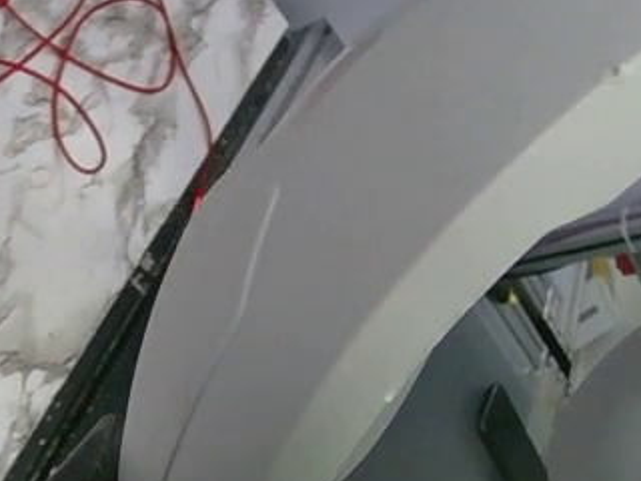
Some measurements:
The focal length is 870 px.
Query: What distance is pixel (229, 417) from the camera at?
Result: approx. 8.0 cm
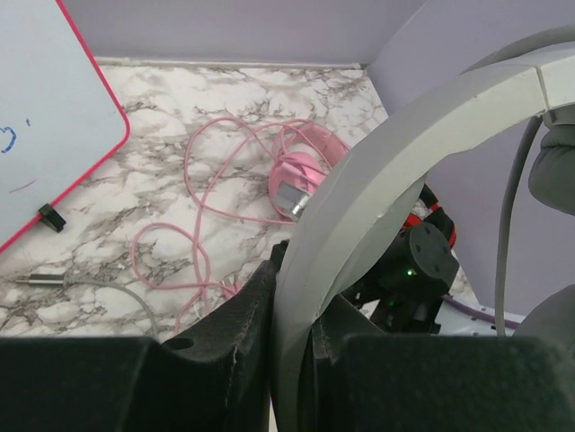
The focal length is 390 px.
Query: What distance is pixel (270, 230) from the camera at?
Result: approx. 63.1 cm
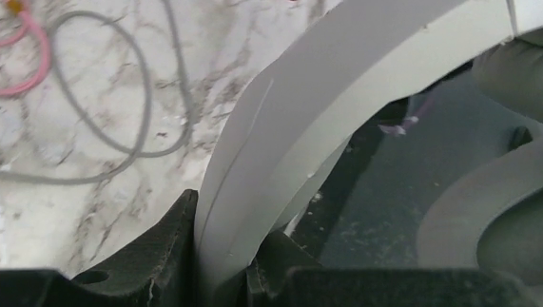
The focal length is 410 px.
Query: What distance is pixel (134, 135) from the camera at?
Result: approx. 36.6 cm
